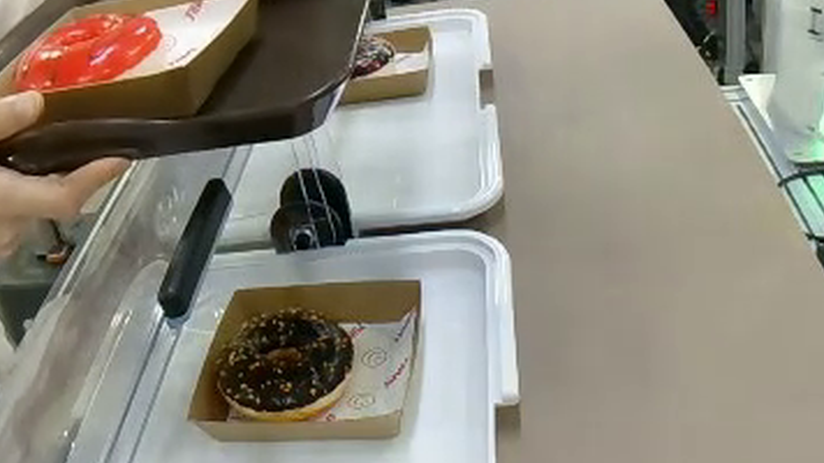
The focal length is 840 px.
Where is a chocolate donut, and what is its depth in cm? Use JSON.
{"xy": [285, 364], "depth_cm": 55.2}
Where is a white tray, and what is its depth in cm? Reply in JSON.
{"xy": [415, 158], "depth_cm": 77.2}
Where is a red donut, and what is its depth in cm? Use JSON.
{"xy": [100, 59], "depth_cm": 42.8}
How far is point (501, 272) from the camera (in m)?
0.60
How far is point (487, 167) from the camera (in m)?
0.71
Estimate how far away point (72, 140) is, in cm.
40.7
